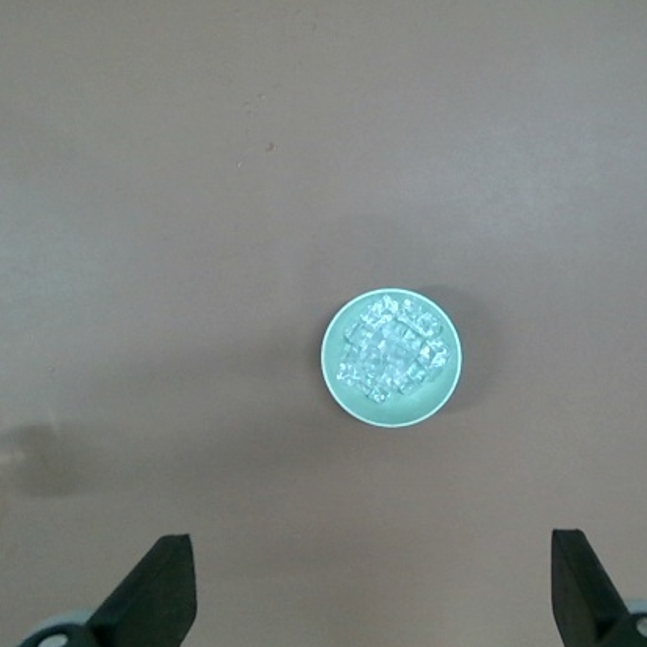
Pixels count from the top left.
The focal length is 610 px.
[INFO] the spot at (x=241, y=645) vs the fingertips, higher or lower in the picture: Lower.
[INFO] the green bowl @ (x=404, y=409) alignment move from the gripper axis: 0.6 cm to the right, then 7.8 cm down.
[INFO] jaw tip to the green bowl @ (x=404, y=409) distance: 44.0 cm.
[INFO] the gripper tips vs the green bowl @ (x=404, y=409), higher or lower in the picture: Lower.
